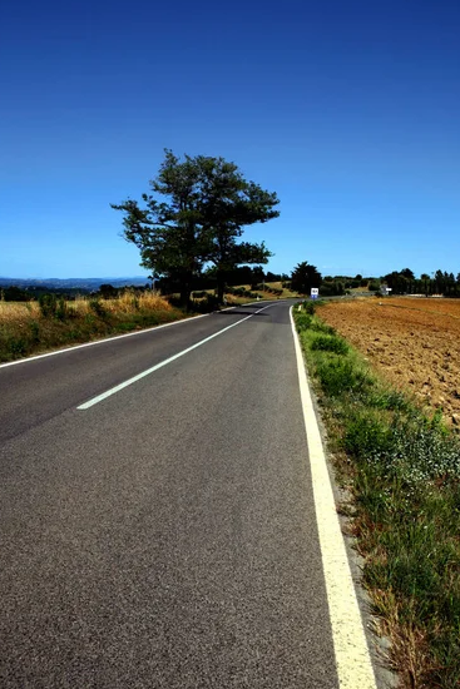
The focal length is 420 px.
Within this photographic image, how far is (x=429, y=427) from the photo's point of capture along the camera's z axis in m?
5.25

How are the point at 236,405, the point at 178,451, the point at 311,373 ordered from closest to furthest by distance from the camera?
the point at 178,451 → the point at 236,405 → the point at 311,373

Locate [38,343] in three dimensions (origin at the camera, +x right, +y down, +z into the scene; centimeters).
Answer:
(-502, -1, 1110)

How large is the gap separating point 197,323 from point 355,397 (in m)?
15.6

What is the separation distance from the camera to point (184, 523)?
2.96m

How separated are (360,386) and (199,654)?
20.2ft

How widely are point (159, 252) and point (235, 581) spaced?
1085 inches

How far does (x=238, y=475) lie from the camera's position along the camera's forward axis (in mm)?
3809

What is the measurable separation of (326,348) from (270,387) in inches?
219

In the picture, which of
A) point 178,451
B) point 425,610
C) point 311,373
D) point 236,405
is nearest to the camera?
point 425,610

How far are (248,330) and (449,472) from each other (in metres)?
15.5

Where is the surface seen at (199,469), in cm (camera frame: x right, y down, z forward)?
(-28, 115, 389)

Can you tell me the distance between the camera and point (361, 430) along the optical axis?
15.2ft

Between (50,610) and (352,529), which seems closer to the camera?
(50,610)

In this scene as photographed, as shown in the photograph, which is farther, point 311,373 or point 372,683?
point 311,373

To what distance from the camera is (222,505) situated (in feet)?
10.6

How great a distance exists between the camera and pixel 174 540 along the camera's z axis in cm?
274

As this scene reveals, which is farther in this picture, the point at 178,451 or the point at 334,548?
the point at 178,451

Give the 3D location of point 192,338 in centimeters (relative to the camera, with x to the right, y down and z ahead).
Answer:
(-131, -19, 1475)

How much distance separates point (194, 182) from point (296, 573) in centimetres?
3135

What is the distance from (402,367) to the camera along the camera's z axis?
11.5 m

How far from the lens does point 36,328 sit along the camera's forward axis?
11.5 m

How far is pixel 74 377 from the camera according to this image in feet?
24.9
